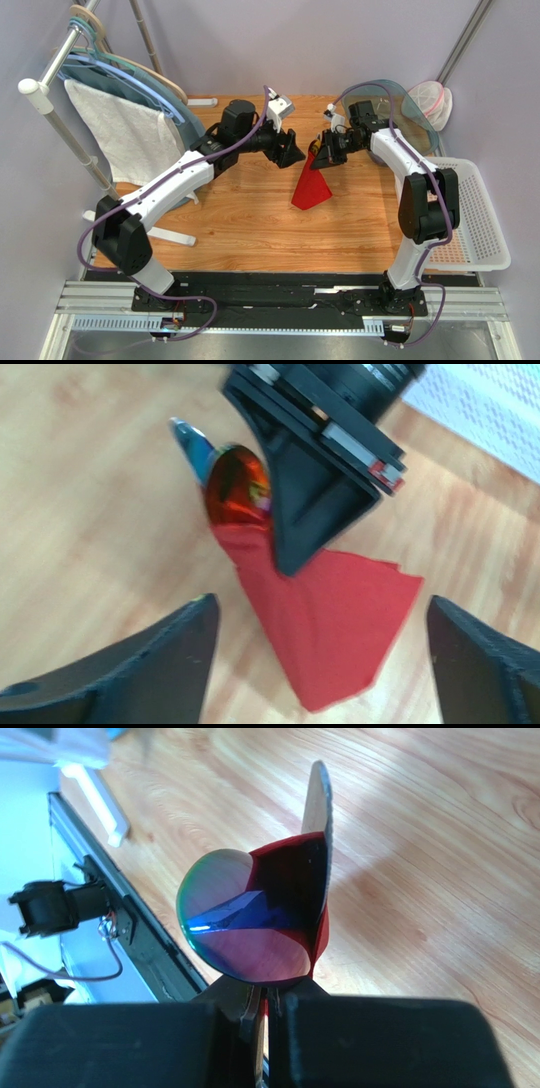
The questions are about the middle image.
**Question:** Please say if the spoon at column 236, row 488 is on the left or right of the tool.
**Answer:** left

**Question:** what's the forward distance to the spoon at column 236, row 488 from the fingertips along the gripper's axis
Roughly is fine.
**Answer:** 12 cm

